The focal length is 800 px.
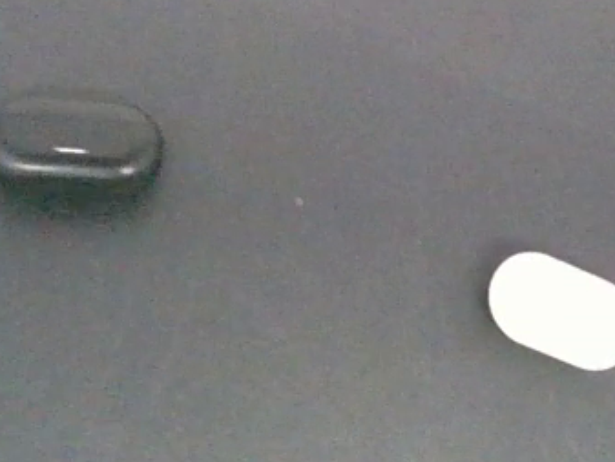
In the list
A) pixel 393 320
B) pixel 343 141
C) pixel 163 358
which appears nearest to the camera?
pixel 163 358

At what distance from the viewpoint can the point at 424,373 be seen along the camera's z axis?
1.072ft

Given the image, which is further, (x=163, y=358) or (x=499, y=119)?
(x=499, y=119)

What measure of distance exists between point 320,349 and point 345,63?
0.136 metres

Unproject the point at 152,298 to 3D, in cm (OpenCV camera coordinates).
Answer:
(-5.8, 2.5, 31.6)

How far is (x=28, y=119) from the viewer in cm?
30.8

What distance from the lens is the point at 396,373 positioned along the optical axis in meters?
0.325

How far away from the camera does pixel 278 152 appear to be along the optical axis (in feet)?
1.140

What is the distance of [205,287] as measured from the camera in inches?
12.64

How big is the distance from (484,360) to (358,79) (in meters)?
0.140

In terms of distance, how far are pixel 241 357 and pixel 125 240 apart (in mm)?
64

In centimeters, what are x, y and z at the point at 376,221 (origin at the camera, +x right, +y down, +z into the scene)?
(3.1, -0.4, 34.6)

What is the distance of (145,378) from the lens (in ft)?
1.001

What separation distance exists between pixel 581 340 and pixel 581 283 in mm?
25

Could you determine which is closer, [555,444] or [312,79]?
[555,444]

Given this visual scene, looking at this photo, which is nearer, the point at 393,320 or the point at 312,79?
the point at 393,320

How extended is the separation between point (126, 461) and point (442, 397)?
12.2 centimetres

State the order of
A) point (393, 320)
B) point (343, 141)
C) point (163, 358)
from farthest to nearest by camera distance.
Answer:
point (343, 141)
point (393, 320)
point (163, 358)

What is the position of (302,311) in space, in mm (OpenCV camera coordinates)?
(-1, 32, 325)

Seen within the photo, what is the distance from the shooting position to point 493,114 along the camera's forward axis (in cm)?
38.0

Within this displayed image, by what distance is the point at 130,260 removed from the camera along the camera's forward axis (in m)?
0.319

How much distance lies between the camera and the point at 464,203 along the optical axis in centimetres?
35.8

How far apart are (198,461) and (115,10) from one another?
19.4 cm
